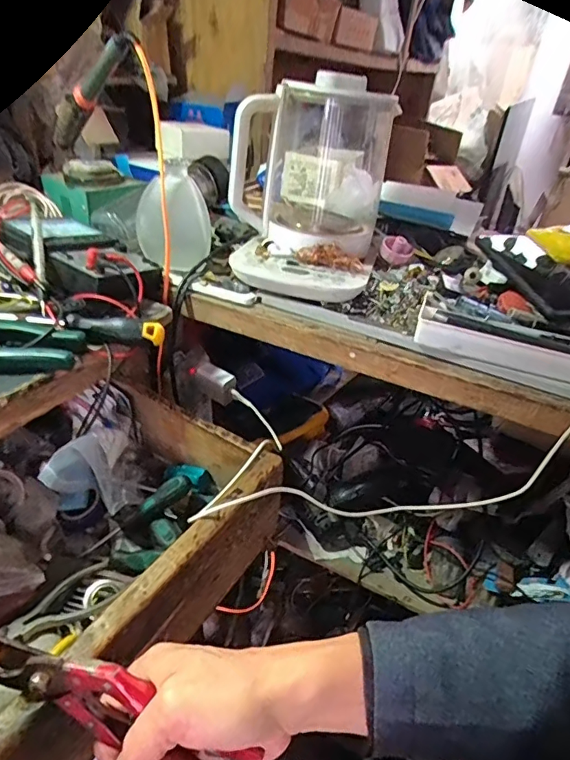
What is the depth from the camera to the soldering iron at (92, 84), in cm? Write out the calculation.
Edges: (122, 32), (56, 146)
True size across the line of sight ≈ 16.2 cm
Size in the image = √((122 - 56)² + (146 - 32)²) = 132 px
Focal length ≈ 490 px
Depth = focal length · true size / size in the image = 490 · 16.2 / 132 = 60.1 cm
